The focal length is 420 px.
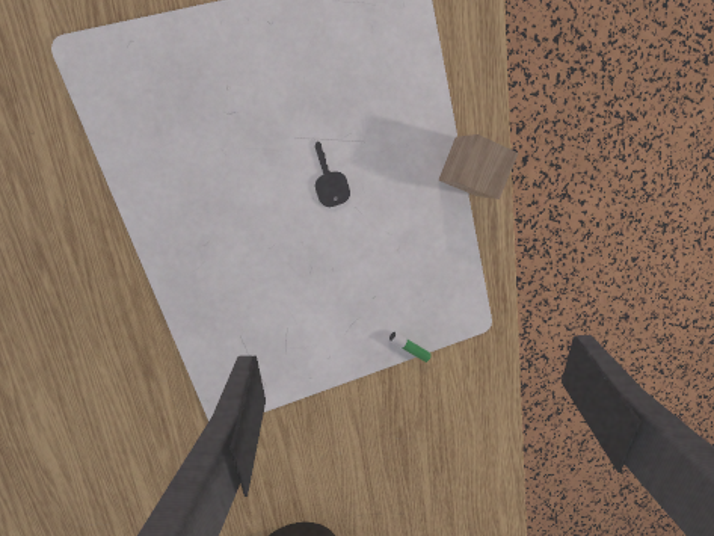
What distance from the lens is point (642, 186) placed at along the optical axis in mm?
1172

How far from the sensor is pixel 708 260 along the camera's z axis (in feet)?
4.22

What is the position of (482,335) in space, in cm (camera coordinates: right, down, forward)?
(12.6, 6.8, 42.3)

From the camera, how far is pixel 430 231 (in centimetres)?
38.1

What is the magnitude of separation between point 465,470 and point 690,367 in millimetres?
1340

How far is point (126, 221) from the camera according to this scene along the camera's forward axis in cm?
32.4

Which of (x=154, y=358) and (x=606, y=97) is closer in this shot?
(x=154, y=358)

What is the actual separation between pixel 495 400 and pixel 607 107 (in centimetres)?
99.4

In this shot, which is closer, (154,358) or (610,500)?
(154,358)

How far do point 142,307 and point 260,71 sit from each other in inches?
8.31

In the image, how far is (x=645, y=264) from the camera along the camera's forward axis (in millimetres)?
1239

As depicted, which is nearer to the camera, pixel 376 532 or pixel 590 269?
pixel 376 532

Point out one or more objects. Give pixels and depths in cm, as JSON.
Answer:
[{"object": "block", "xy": [477, 166], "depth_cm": 33.4}, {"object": "battery", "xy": [409, 346], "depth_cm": 39.3}, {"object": "key", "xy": [331, 183], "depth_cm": 34.9}]

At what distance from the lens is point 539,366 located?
4.080 feet

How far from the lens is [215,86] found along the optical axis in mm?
315

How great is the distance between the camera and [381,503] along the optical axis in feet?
1.46

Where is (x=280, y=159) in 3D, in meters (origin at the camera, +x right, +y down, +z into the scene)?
(-0.062, -0.088, 0.338)

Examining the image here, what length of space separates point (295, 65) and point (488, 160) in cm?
17.0
